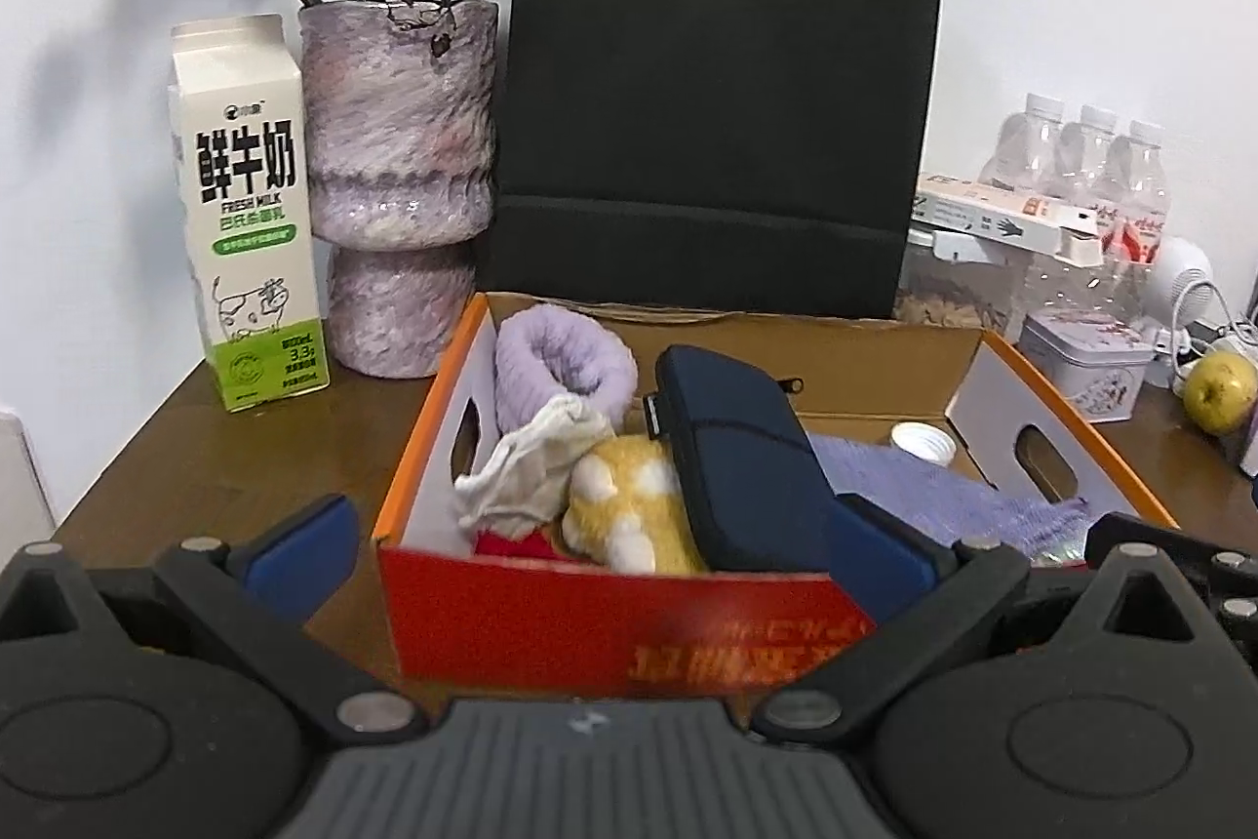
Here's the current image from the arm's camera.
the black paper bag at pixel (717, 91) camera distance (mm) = 404
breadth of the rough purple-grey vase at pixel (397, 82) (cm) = 11
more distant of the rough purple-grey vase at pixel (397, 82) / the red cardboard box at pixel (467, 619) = rough purple-grey vase
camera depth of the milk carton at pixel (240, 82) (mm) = 357
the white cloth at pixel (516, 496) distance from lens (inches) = 11
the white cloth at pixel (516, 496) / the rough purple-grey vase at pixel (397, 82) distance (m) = 0.24
